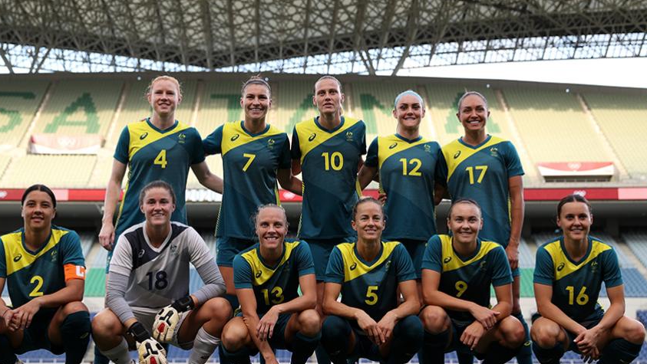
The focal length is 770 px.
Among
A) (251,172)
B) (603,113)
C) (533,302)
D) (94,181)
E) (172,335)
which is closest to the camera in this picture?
(172,335)

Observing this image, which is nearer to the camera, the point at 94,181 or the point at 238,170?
the point at 238,170

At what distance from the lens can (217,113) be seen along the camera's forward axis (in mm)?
30614

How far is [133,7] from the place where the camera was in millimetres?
27944

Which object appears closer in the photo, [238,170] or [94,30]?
[238,170]

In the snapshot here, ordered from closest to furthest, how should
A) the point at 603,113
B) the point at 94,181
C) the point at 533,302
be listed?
the point at 533,302
the point at 94,181
the point at 603,113

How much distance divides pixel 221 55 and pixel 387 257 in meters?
26.9

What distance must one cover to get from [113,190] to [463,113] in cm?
291

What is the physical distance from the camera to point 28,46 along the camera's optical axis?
98.9 ft

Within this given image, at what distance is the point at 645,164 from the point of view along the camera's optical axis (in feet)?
89.8

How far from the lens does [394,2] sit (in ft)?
88.2

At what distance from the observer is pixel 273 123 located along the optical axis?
28.8 metres

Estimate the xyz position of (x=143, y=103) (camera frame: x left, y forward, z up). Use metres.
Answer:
(7.26, 30.99, 3.20)

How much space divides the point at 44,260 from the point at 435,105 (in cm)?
2666

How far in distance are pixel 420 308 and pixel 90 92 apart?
28371mm

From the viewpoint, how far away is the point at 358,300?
565 cm

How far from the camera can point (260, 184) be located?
6.34m

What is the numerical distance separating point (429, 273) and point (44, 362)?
49.1 ft

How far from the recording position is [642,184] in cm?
2529

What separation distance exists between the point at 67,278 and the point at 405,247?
2527 mm

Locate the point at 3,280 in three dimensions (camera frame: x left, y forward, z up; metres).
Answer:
(2.33, 5.56, -0.72)

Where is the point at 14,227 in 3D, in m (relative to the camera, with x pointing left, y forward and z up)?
(11.12, 27.44, -1.66)

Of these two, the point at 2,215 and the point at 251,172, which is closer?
the point at 251,172
